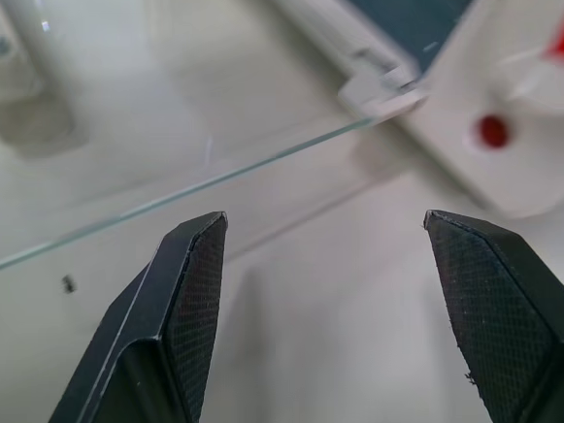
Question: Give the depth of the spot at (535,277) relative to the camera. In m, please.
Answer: about 0.068m

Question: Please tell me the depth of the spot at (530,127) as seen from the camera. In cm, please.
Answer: about 11.7cm

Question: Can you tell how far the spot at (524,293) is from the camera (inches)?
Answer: about 2.6in

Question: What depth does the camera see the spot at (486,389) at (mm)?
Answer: about 75mm

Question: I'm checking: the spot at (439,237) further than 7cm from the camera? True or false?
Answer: true

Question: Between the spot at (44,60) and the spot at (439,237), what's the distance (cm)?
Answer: about 17.2cm

